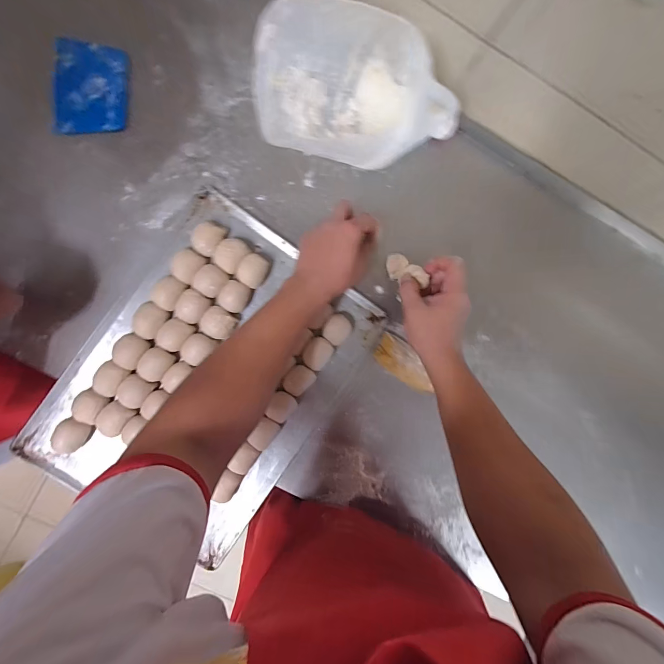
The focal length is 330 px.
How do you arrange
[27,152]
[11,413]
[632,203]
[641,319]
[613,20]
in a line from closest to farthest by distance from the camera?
[613,20] < [27,152] < [632,203] < [11,413] < [641,319]

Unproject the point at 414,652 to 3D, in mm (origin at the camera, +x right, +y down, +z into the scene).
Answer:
(41, 158, 164)

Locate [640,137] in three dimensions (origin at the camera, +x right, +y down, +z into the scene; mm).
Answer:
(381, -240, 411)

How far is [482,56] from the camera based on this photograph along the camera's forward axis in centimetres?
40.5

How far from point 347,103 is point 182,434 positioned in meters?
0.493

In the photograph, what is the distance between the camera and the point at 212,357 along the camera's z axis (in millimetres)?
344

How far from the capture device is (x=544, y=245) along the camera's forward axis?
0.548 m

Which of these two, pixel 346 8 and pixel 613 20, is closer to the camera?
pixel 613 20

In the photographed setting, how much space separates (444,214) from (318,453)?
411 mm

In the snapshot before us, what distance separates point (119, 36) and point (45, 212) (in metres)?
0.275

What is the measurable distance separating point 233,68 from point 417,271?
0.404m

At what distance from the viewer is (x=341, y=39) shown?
41.3cm

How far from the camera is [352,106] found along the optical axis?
1.616 feet

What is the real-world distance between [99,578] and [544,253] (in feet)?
2.147

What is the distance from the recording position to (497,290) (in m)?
0.530

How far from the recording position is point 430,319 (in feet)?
1.316

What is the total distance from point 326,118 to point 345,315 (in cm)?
28.8

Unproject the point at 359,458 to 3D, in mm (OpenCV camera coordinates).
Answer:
(42, 192, 505)

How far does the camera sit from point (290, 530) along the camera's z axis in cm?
45.1

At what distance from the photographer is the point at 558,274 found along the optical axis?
0.551m

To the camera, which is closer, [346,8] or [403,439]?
[346,8]

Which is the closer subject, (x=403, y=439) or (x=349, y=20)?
(x=349, y=20)

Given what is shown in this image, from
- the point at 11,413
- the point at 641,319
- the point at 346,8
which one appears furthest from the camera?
the point at 641,319
